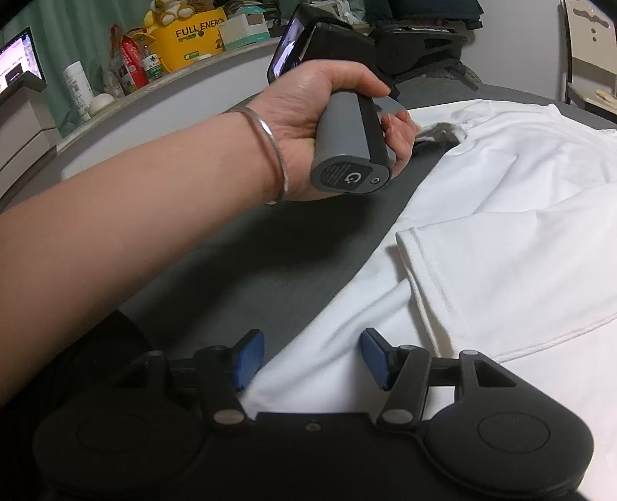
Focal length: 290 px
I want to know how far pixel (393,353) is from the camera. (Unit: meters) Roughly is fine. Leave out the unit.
0.10

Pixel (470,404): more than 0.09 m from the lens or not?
Nope

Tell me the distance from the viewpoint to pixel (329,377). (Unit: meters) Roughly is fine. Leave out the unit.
0.13

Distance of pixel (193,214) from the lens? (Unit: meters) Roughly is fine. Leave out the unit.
0.12

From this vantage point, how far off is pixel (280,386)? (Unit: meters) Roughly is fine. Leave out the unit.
0.13

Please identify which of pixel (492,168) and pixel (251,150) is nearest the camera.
pixel (251,150)

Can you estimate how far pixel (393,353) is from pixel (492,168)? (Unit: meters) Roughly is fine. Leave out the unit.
0.21

